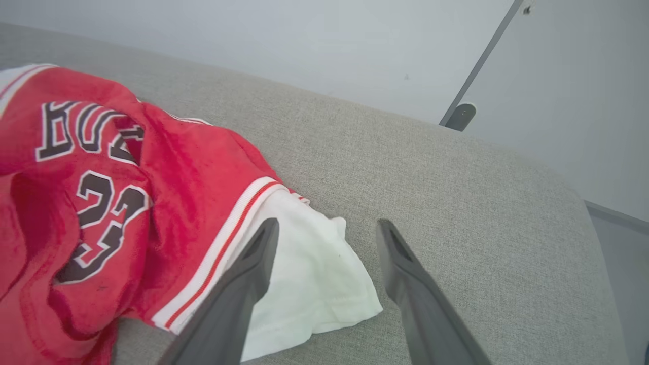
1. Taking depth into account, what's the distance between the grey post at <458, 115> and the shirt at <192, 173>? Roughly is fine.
Somewhere around 0.58 m.
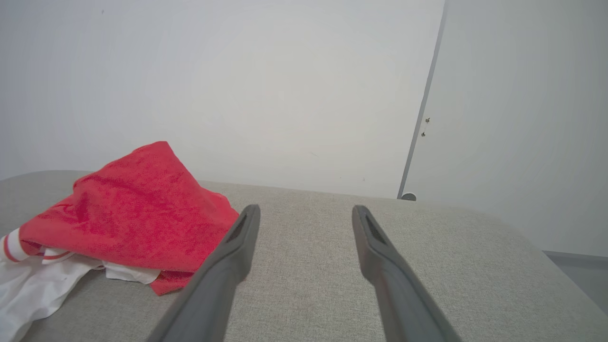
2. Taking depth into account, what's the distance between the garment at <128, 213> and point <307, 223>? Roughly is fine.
Somewhere around 0.22 m.
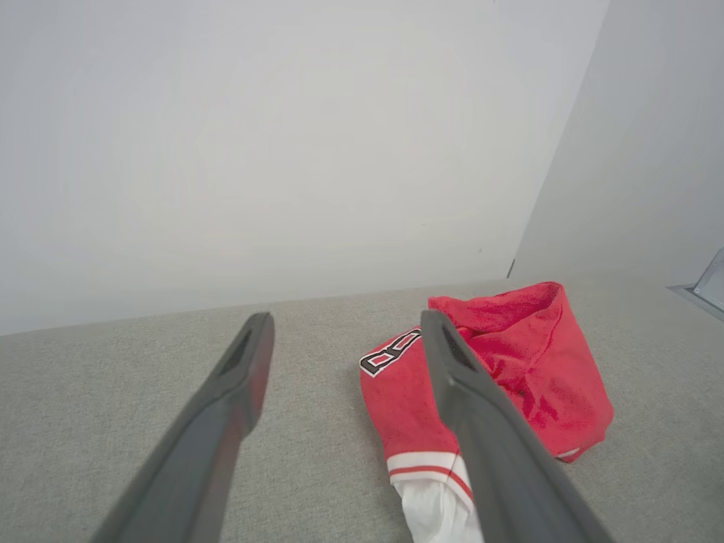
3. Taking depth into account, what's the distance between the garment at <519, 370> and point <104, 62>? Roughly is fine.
Somewhere around 0.51 m.
